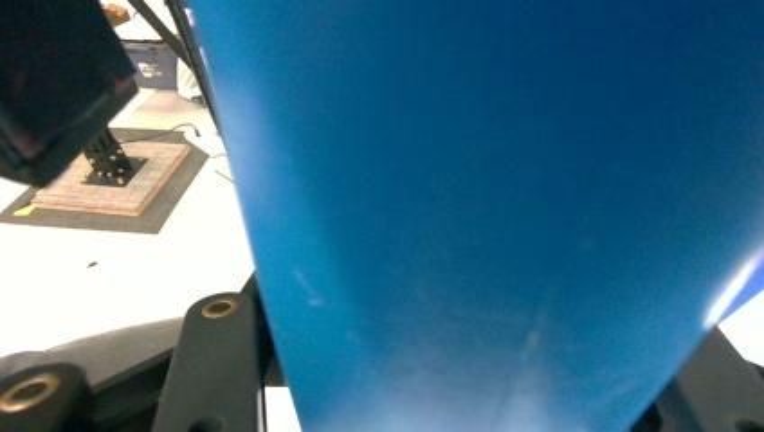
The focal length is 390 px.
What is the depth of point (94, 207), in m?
1.41
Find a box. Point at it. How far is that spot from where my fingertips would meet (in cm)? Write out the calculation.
Where the fingertips would meet: at (412, 238), depth: about 11.2 cm
Box: at (152, 56), depth: about 193.1 cm
Forward = object depth - fingertip depth = 193.1 - 11.2 = 181.9 cm
Right of the fingertips: about -114.8 cm
Down from the fingertips: about -79.6 cm
Straight-line distance = sqrt(forward^2 + right^2 + down^2) = sqrt(181.9^2 + (-114.8)^2 + (-79.6)^2) = 229.4 cm
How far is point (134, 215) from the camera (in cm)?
139.9
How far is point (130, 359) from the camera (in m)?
0.37
